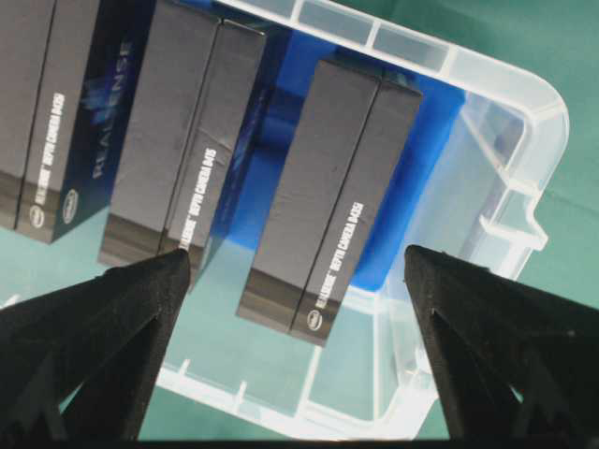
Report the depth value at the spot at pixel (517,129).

About 249 mm.

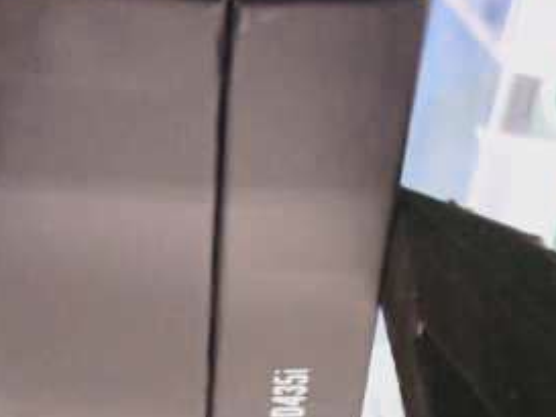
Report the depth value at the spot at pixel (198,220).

About 139 mm.

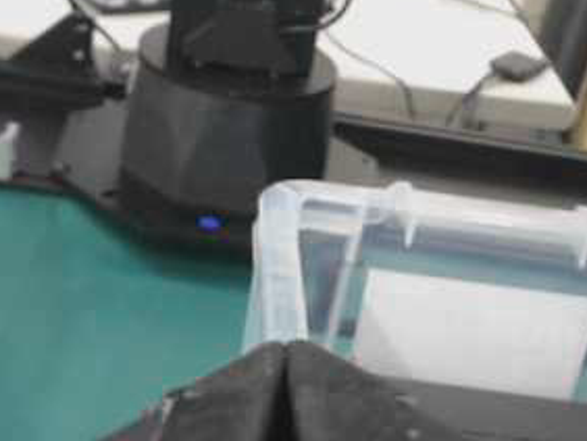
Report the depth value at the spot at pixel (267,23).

About 706 mm.

